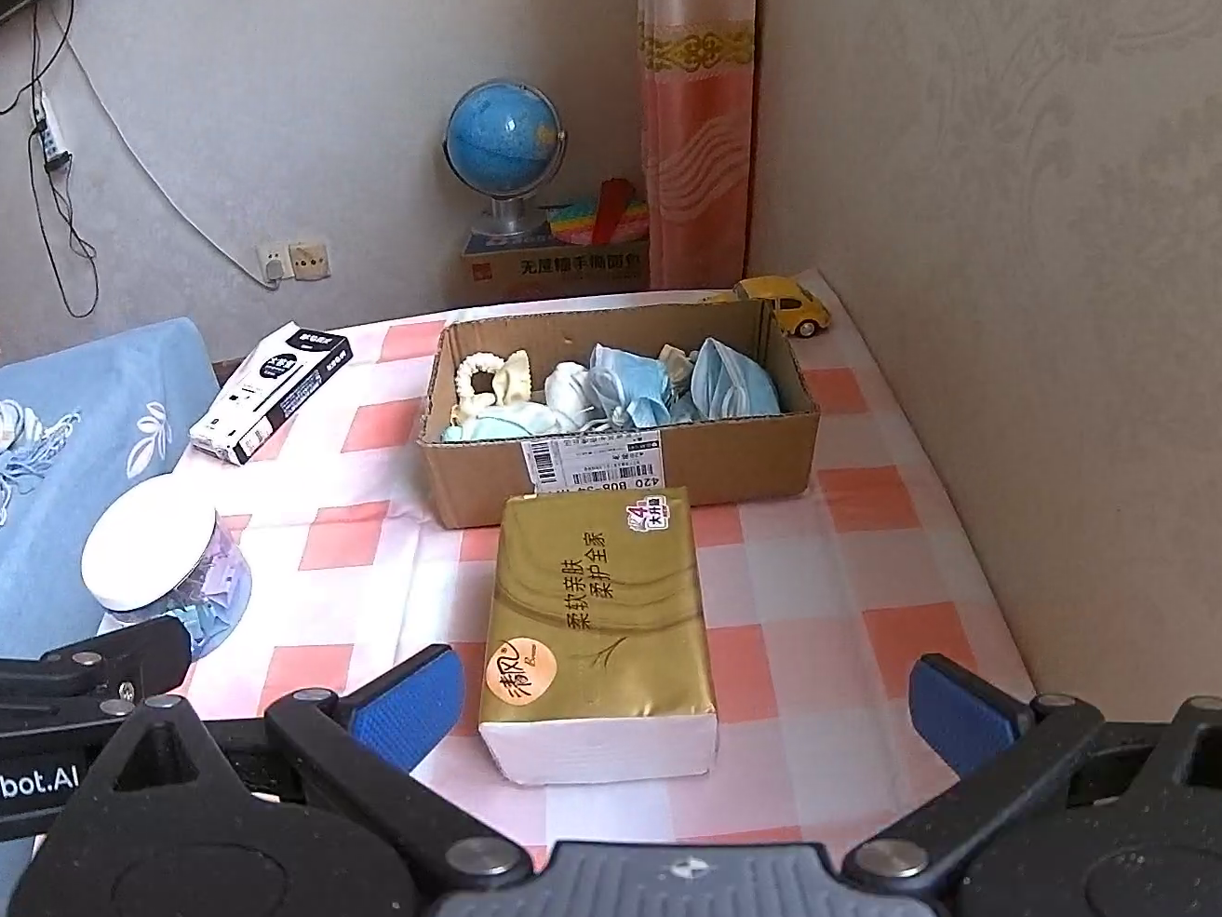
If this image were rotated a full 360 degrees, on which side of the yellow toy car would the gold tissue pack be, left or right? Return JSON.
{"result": "left"}

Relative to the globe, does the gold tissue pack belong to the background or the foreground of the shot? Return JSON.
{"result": "the foreground"}

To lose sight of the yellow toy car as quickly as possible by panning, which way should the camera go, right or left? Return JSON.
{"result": "left"}

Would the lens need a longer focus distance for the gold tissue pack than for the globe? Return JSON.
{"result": "no"}

